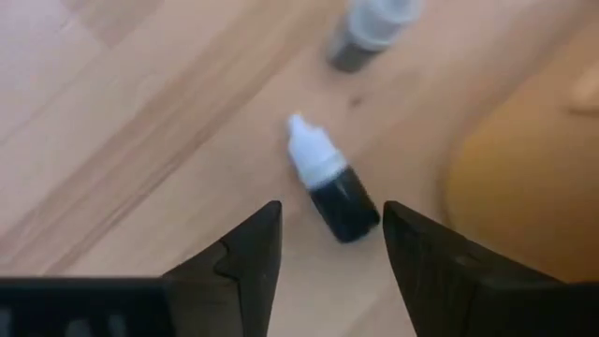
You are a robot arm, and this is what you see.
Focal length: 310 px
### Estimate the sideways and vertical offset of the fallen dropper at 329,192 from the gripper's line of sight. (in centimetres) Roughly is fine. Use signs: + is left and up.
(0, 1)

